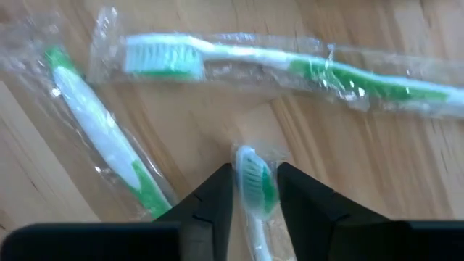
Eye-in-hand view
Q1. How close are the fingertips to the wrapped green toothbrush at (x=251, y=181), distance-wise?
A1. 9 millimetres, roughly.

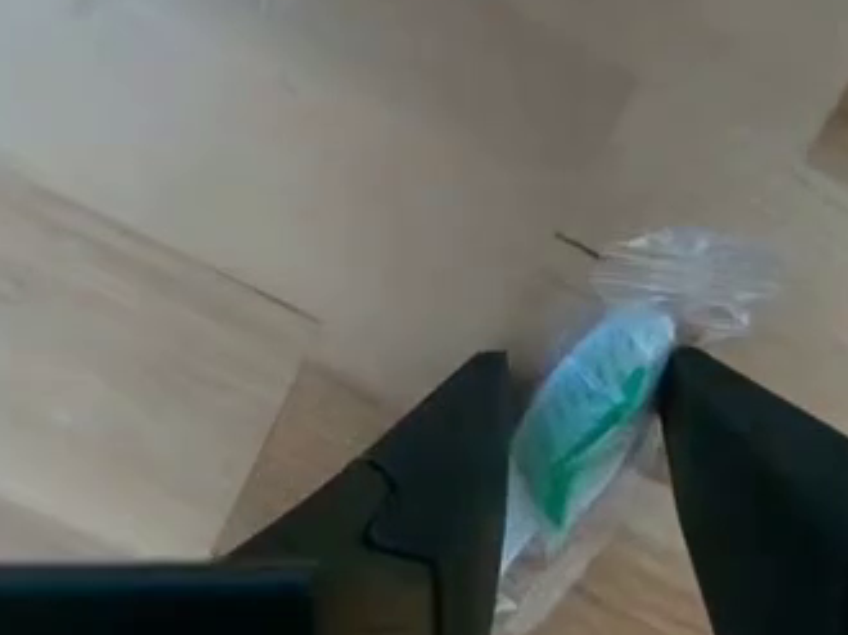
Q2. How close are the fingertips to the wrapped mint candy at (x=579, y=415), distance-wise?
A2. 13 millimetres, roughly.

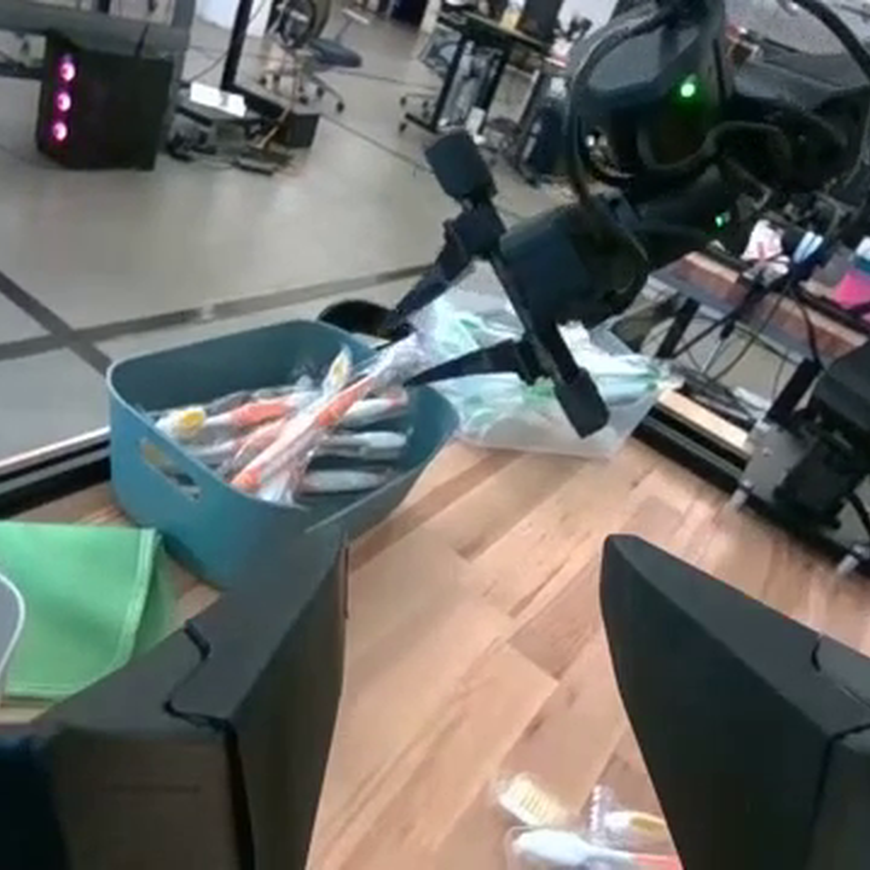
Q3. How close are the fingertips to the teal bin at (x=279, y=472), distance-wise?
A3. 364 millimetres, roughly.

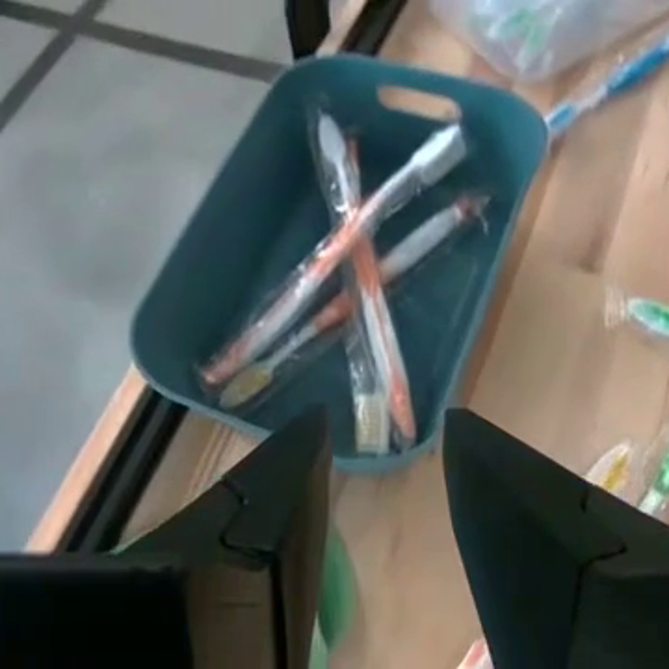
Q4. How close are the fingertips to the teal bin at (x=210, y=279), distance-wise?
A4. 213 millimetres, roughly.

